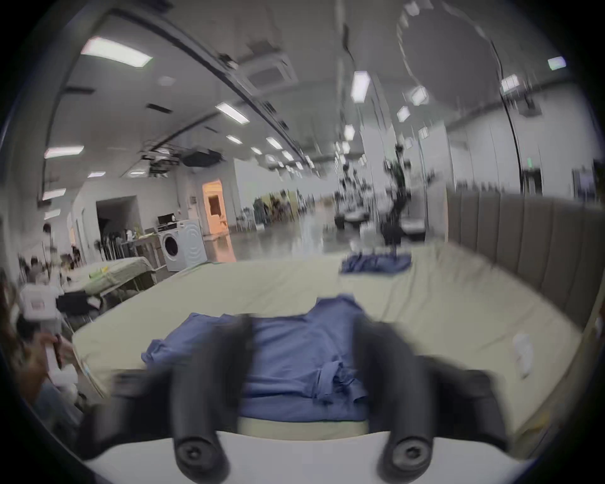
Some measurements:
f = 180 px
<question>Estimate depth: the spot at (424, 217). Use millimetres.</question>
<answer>About 3112 millimetres from the camera.</answer>
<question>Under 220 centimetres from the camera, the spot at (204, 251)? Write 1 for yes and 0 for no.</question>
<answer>0</answer>
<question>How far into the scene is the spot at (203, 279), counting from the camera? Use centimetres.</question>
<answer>Around 107.2 centimetres.</answer>
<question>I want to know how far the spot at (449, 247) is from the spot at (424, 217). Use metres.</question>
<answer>My estimate is 2.682 metres.</answer>
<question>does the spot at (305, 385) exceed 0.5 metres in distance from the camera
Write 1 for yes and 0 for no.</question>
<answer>0</answer>
